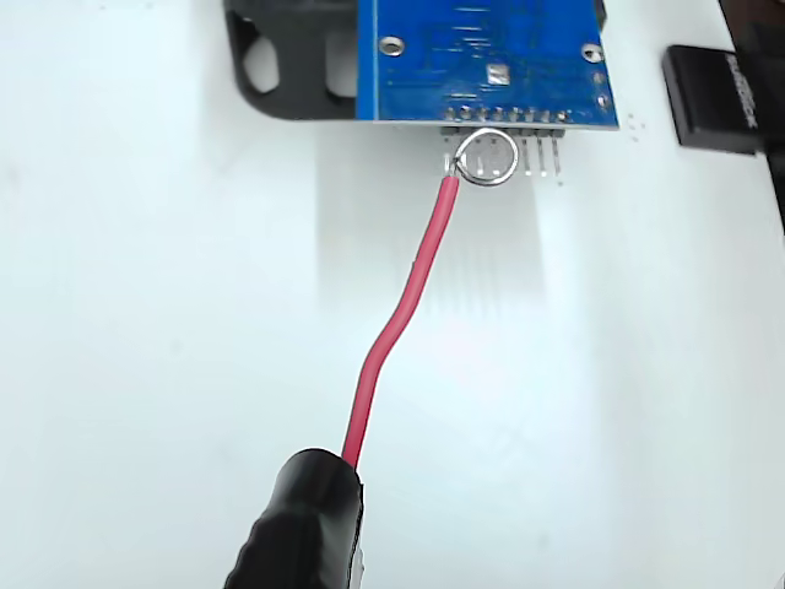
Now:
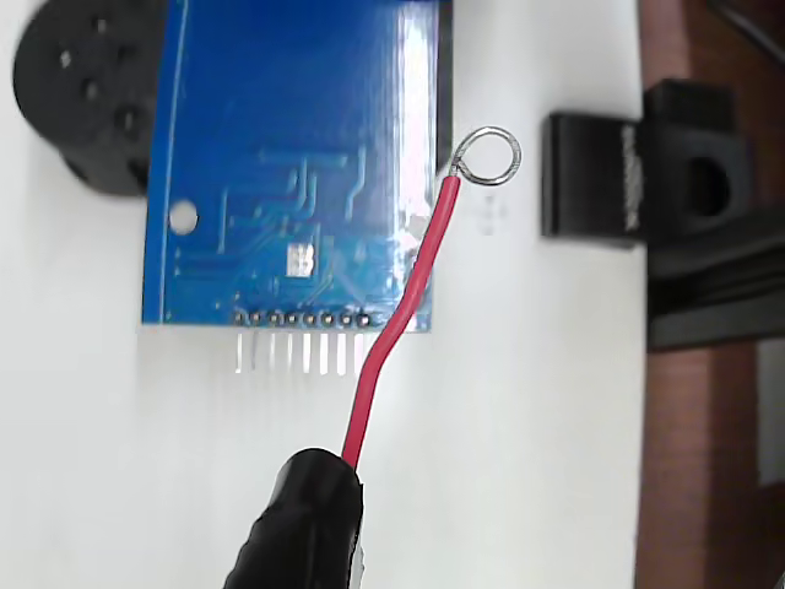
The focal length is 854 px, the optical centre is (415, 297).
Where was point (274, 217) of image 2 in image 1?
[470, 45]
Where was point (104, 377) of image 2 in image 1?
[286, 274]
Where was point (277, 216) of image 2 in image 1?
[473, 45]
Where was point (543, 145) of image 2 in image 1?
[665, 74]
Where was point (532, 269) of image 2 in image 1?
[676, 169]
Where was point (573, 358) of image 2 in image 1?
[725, 242]
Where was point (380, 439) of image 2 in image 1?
[565, 318]
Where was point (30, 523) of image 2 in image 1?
[194, 429]
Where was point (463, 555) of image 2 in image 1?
[657, 429]
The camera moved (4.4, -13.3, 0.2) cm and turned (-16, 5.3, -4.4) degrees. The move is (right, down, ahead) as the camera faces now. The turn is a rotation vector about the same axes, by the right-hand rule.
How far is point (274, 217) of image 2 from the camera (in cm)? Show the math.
Match in image 1: (470, 45)
Lens distortion: too large to triangulate
Depth by eye ≈ 23.7 cm
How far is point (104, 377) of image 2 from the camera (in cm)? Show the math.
Match in image 1: (286, 274)
Lens distortion: too large to triangulate
Depth by eye ≈ 30.3 cm
